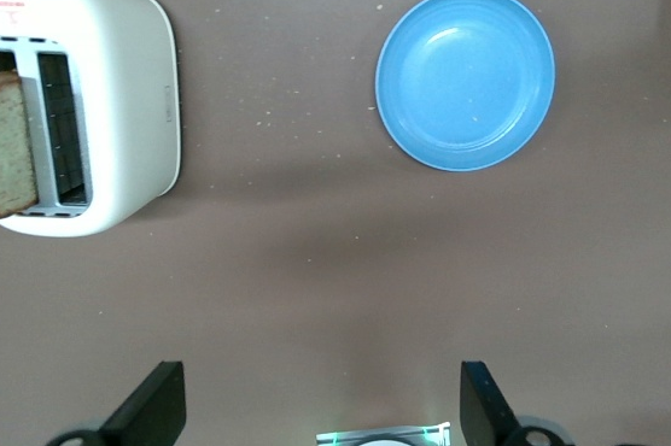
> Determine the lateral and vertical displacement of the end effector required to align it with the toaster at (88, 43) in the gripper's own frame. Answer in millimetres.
left 199, up 163
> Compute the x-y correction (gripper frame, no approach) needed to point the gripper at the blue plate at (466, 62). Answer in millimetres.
right 136, up 179
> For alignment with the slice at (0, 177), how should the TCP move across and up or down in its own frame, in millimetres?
left 263, up 58
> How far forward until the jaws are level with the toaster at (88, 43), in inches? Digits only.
8.5
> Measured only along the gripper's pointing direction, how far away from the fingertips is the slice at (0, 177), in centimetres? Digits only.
20.0
